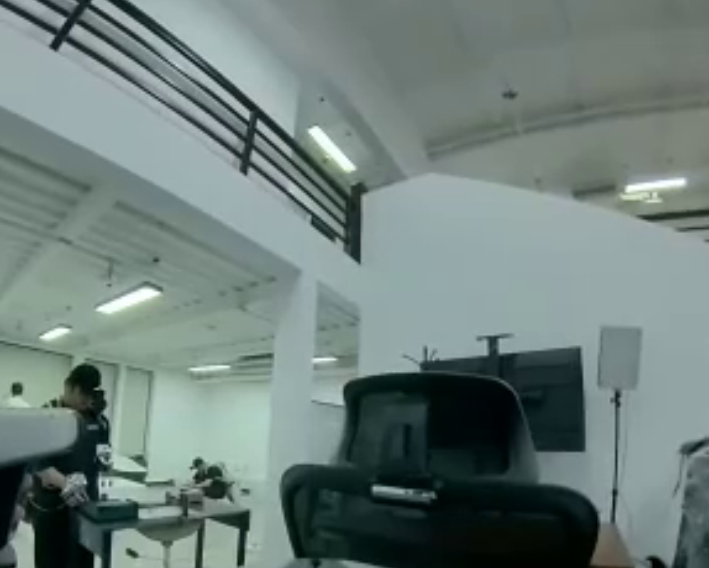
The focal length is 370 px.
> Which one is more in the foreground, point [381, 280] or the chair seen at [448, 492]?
The chair seen at [448, 492].
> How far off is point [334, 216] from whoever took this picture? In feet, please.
12.7 ft.
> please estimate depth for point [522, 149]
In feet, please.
20.5 ft.
